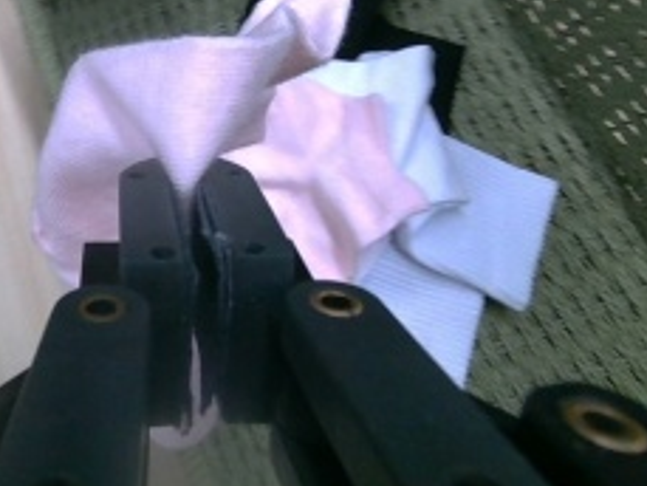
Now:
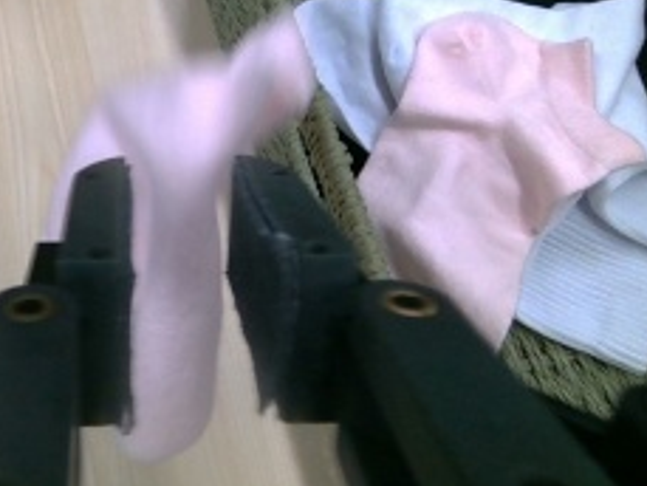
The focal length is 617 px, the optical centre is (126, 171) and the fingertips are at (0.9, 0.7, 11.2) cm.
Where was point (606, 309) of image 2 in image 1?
[424, 339]
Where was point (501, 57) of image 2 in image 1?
[306, 117]
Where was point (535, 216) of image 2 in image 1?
[345, 264]
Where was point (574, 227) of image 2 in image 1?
[391, 265]
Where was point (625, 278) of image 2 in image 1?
[439, 308]
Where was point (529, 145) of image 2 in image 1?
[331, 200]
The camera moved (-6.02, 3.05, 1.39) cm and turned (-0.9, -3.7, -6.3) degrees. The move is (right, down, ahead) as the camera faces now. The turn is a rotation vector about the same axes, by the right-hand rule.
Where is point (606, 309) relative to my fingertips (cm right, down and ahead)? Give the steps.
Match in image 1: (424, 339)
Lens distortion: small
With the camera's turn undone = (424, 339) rotated by (0.9, 3.7, 6.3) degrees = (453, 369)
Parallax in x = 453 - 606 = -153 px
Pixels from centre = 453 - 126 = 327 px
Depth = (focal length * move right - pixels from centre * move ahead) / parallax = (617 * (-6.02) - 327 * 1.39) / (-153) = (-3714.34 - 454.53) / (-153) = -4168.87 / (-153) = 27.2 cm
Right of the camera ≈ 21.4 cm
Down from the camera ≈ 6.2 cm
From the fingertips = (right, down, depth) - fingertips = (21.4, 6.2, 27.2) - (0.9, 0.7, 11.2) = (20.5, 5.5, 16.0) cm
Between the fingers? no
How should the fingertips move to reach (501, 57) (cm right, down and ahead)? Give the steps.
Match in image 1: (306, 117)
Lens distortion: small
With the camera's turn undone = (306, 117) rotated by (0.9, 3.7, 6.3) degrees = (356, 129)
Parallax in x = 356 - 501 = -145 px
Pixels from centre = 356 - 126 = 230 px
Depth = (focal length * move right - pixels from centre * move ahead) / parallax = (617 * (-6.02) - 230 * 1.39) / (-145) = (-3714.34 - 319.7) / (-145) = -4034.04 / (-145) = 27.8 cm
Right of the camera ≈ 17.1 cm
Down from the camera ≈ -5.2 cm
From the fingertips = (right, down, depth) - fingertips = (17.1, -5.2, 27.8) - (0.9, 0.7, 11.2) = (16.2, -5.9, 16.6) cm
Between the fingers? no
